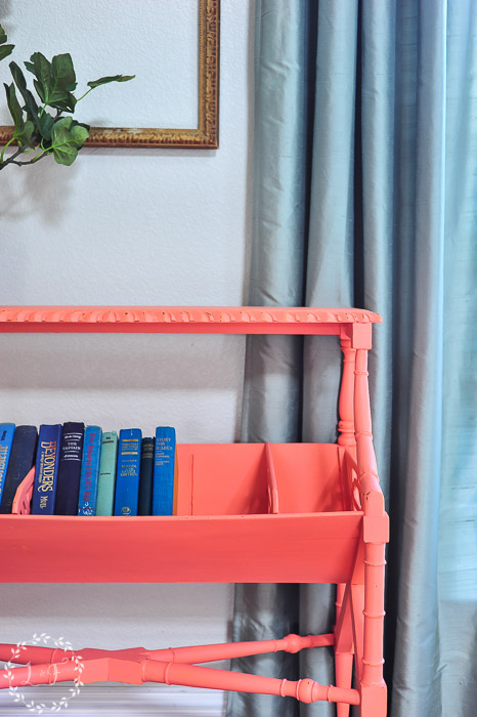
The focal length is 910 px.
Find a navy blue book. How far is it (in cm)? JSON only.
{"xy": [70, 468], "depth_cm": 170.5}
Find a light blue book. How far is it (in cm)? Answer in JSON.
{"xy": [89, 470], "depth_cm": 170.7}
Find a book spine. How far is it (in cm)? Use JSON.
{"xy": [46, 469], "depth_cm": 171.6}
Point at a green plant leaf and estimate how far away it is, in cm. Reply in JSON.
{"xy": [25, 92], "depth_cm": 173.3}
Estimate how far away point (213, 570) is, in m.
1.680
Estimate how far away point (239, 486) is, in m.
1.900
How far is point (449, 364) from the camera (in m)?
1.943
